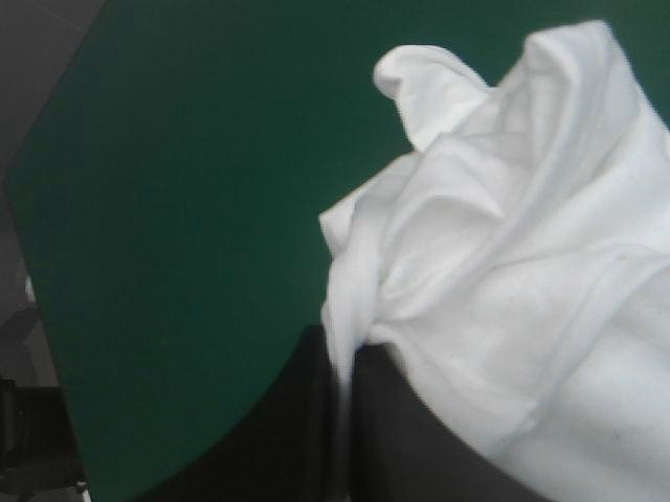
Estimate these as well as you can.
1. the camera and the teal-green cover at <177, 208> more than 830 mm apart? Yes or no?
no
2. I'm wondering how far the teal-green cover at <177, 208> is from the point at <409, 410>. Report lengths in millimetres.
roughly 348 mm
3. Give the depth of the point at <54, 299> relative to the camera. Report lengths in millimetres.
roughly 476 mm
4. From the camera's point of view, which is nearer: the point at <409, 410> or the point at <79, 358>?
the point at <409, 410>
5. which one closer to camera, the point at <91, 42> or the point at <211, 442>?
the point at <211, 442>
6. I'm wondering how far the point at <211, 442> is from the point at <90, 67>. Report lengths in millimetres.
roughly 403 mm
